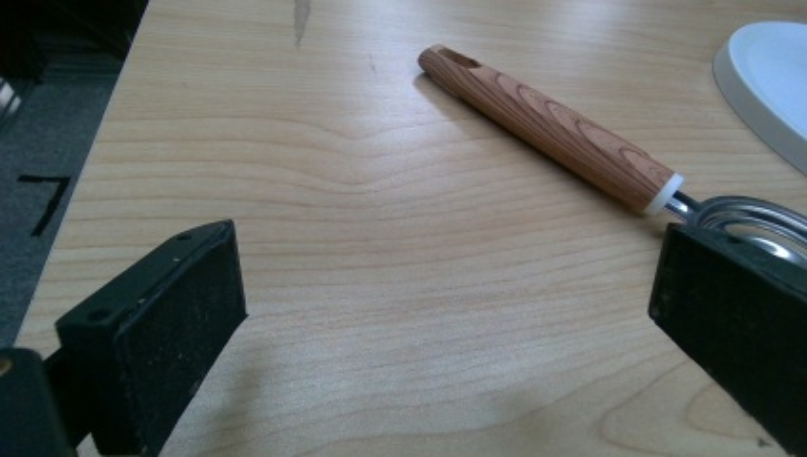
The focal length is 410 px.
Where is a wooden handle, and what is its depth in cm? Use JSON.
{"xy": [606, 160], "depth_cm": 15.5}
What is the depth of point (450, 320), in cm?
12.4
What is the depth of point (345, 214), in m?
0.142
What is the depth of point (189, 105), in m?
0.163
